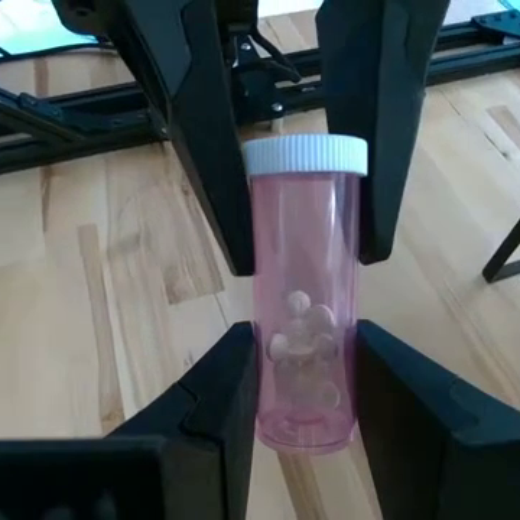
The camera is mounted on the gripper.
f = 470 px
the pink medicine bottle measured width (cm)	2.1
the pink medicine bottle z distance from camera (cm)	9.2
longest extent of the pink medicine bottle (cm)	6.4
